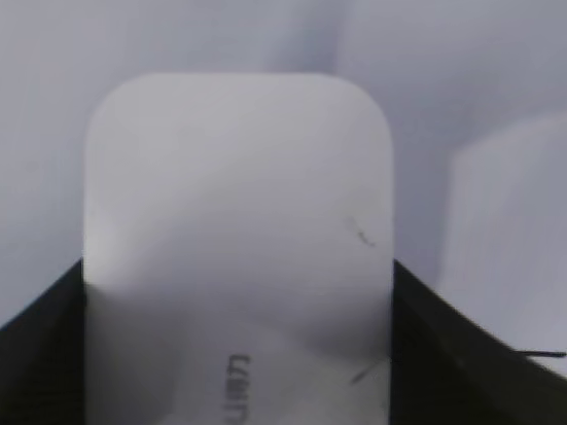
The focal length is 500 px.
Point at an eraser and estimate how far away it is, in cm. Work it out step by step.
Pixel: (238, 262)
Endpoints: (83, 260), (392, 260)
Size in the image = 392 - 83 = 309 px
Physical size ≈ 6.0 cm
Depth = focal length × physical size / size in the image = 500 × 6.0 / 309 = 9.7 cm
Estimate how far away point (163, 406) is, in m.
0.098
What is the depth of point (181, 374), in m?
0.098
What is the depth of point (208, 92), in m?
0.099
